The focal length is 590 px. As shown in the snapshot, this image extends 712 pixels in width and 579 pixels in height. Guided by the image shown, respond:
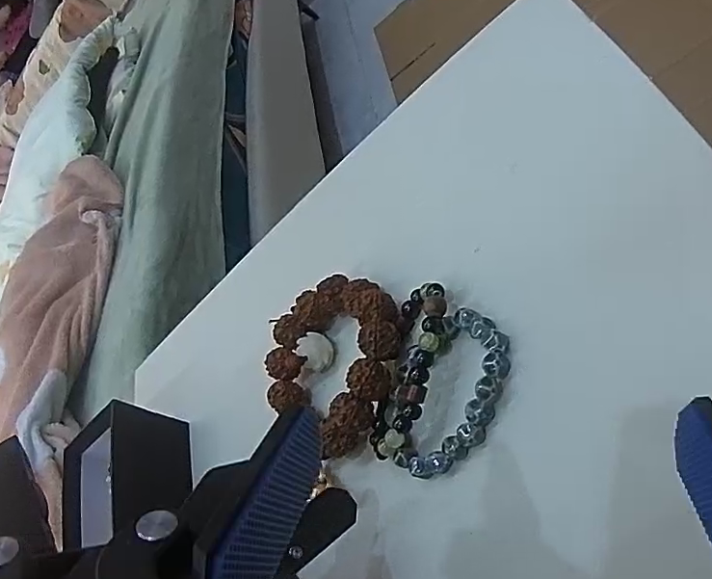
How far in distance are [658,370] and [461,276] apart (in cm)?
10.4

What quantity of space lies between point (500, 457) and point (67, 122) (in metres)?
0.938

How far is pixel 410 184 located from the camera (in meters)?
0.308

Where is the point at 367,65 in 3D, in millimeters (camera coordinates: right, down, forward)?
(12, -518, 1316)

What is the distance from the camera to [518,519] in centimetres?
20.0

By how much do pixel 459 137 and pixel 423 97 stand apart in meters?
0.050

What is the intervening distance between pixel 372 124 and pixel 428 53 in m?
0.189

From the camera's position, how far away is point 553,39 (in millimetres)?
263

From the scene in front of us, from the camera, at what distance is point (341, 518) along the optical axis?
0.233 metres

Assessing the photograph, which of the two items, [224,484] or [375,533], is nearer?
[224,484]

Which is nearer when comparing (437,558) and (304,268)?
(437,558)

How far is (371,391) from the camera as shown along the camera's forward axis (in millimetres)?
253

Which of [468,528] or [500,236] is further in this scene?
[500,236]

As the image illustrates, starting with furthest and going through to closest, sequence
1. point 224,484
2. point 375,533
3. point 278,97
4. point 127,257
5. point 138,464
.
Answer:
point 278,97
point 127,257
point 138,464
point 375,533
point 224,484

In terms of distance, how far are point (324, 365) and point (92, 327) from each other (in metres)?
0.451

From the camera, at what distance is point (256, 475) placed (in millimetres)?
92

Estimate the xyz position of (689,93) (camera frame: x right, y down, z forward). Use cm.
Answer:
(43.8, -26.4, 67.2)

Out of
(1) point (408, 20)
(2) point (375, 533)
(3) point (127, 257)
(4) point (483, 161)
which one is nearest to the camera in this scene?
(2) point (375, 533)

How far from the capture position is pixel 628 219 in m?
0.203

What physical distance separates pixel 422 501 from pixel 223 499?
166mm

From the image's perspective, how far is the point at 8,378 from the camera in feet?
2.047

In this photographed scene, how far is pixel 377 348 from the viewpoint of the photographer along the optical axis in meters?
0.259

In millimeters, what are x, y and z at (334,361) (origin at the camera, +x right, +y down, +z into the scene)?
(-12, 37, 307)
